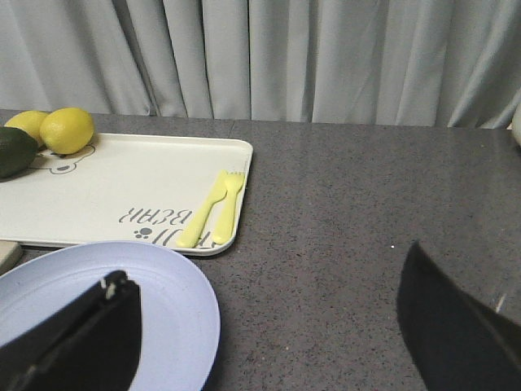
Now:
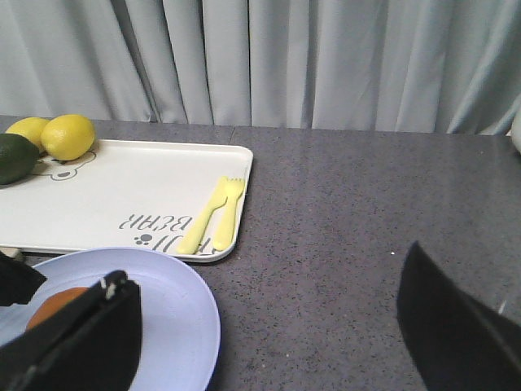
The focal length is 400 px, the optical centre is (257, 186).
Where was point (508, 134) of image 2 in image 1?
[509, 128]
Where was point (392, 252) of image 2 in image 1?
[392, 246]
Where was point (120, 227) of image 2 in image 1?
[120, 221]
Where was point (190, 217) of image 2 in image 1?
[190, 211]
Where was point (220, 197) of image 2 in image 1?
[220, 191]
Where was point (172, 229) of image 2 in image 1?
[171, 222]
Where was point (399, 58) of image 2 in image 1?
[400, 51]
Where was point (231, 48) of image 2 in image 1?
[231, 41]
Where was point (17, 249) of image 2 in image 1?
[17, 243]
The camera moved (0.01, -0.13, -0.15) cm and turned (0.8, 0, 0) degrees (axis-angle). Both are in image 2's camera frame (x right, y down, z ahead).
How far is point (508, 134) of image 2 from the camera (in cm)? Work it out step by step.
Match in image 1: (509, 128)
Lens distortion: small
With the camera's turn undone = (509, 128) rotated by (-0.8, 0, 0) degrees = (509, 134)
Disparity in x = 509 − 508 = 1 px, too small to triangulate
Depth by eye ≈ 71.0 cm
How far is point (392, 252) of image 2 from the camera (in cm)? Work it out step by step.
Match in image 1: (392, 246)
Lens distortion: small
With the camera's turn undone = (392, 246) rotated by (-0.8, 0, 0) degrees = (392, 252)
Disparity in x = 392 − 392 = 0 px, too small to triangulate
Depth by eye ≈ 45.1 cm
